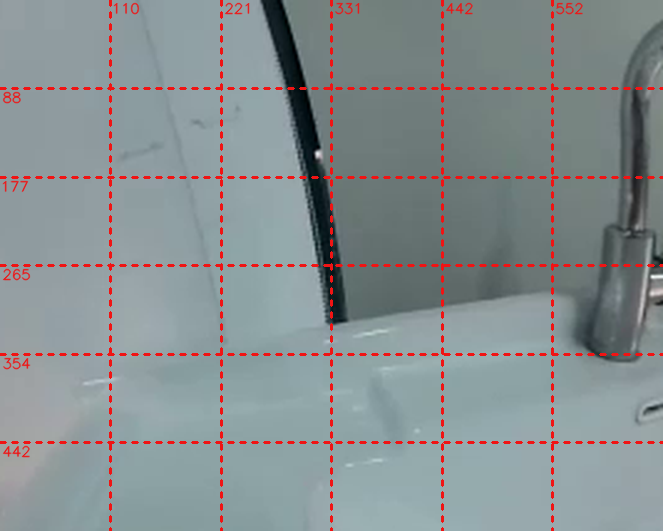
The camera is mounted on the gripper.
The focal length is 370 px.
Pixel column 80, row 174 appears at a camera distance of 31 centimetres.
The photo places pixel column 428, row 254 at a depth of 50 centimetres.
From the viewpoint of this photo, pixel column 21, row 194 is 30 centimetres away.
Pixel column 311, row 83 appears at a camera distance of 46 centimetres.
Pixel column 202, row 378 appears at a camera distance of 32 centimetres.
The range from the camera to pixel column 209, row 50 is 30 centimetres.
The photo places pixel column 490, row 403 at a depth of 29 centimetres.
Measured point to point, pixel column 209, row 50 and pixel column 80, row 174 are 16 centimetres apart.
